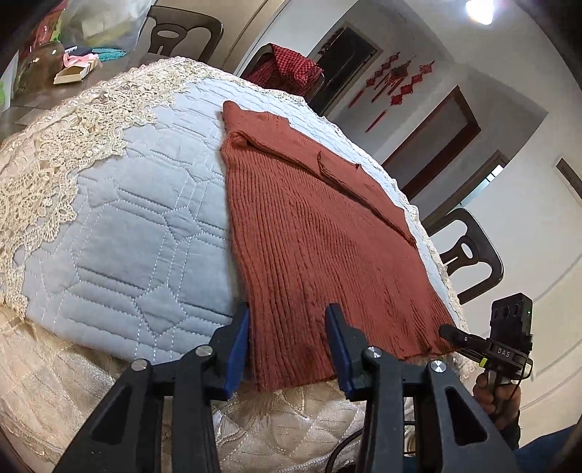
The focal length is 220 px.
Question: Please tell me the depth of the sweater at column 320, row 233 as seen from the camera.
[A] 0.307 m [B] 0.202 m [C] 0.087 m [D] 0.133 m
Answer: [B]

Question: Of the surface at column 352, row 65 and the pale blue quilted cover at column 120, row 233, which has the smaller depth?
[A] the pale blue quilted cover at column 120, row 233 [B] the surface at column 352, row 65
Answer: [A]

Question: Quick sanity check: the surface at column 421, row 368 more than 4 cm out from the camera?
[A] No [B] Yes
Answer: [B]

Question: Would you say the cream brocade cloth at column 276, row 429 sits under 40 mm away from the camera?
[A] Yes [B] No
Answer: [B]

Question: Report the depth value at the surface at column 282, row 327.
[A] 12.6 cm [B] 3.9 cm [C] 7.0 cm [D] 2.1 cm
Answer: [A]

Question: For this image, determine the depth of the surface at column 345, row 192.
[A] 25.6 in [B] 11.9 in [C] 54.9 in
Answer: [B]

